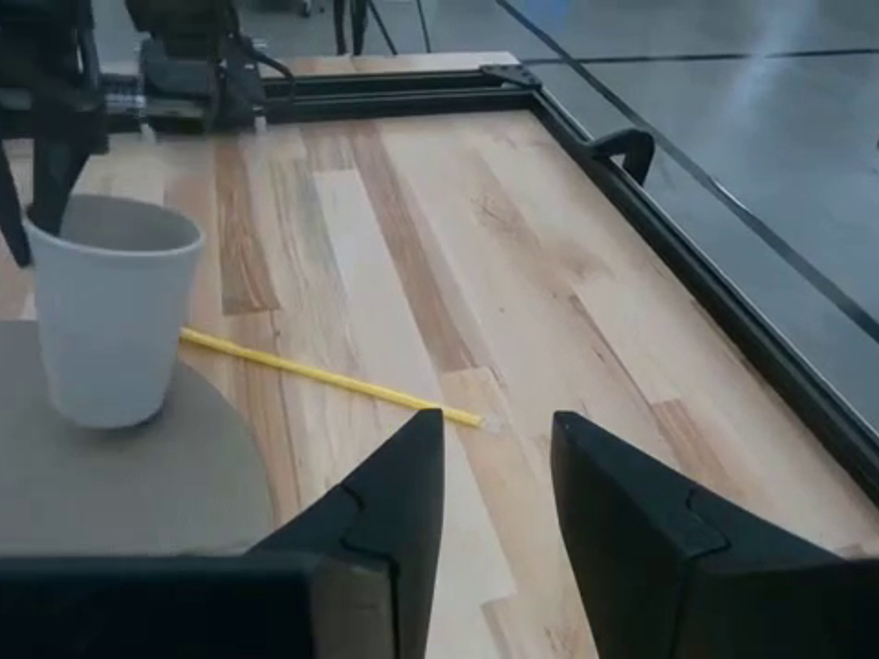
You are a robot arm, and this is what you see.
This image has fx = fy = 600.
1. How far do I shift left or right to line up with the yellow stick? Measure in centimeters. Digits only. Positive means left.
+8.8
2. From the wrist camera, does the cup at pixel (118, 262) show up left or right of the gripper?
left
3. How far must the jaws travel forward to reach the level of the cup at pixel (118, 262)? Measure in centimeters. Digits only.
16.7
